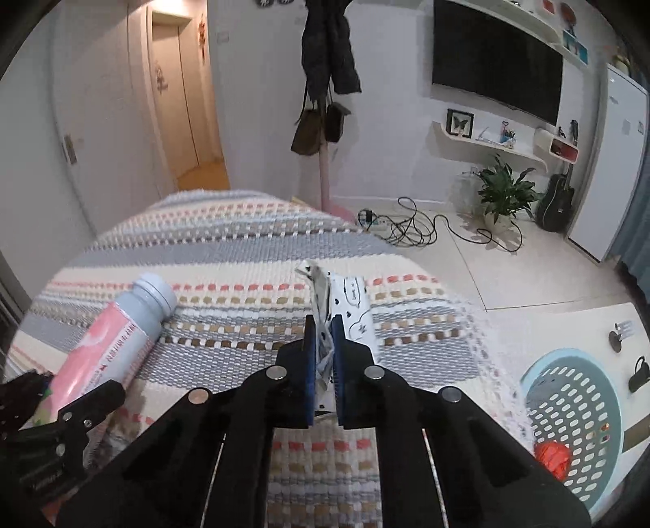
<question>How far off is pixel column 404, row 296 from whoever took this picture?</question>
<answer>18.9 centimetres.</answer>
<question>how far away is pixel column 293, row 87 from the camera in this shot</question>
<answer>Estimated at 121.8 centimetres.</answer>
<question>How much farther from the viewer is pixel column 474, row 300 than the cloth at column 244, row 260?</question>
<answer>85.9 centimetres, approximately.</answer>
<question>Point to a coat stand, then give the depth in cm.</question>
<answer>column 323, row 169, 136.4 centimetres</answer>
